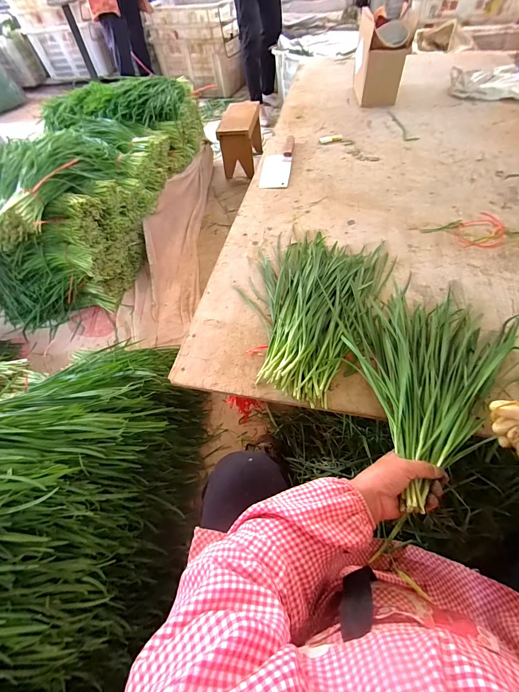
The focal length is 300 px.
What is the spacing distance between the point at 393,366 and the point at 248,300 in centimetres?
32.4

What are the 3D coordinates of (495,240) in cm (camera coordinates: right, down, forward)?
(54.6, -24.4, 69.2)

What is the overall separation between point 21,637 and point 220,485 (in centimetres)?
32.2

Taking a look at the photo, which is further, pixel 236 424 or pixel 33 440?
pixel 236 424

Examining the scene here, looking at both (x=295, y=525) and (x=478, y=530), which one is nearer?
(x=295, y=525)

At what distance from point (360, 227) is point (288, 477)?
0.657 m

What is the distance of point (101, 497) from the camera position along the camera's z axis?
0.550 metres

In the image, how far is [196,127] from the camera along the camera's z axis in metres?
1.424

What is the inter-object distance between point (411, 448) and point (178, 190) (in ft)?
4.737

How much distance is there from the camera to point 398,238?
73.7 centimetres

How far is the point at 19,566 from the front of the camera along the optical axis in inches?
15.94

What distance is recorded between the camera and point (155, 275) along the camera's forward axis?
126.1 cm

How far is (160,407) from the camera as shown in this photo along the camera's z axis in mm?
772

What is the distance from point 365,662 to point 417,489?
0.210 meters

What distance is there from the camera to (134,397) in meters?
0.721

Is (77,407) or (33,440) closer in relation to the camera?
(33,440)

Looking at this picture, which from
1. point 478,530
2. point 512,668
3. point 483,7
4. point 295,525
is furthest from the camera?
point 483,7

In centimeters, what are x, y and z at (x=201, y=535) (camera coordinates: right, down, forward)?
(-7.2, 23.5, 37.1)

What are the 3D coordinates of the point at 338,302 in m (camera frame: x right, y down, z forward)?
(0.156, -0.085, 0.593)

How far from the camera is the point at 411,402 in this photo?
1.490ft

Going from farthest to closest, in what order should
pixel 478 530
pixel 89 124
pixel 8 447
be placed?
pixel 89 124, pixel 478 530, pixel 8 447

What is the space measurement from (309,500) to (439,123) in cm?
127.7

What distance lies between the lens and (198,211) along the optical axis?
4.896 feet
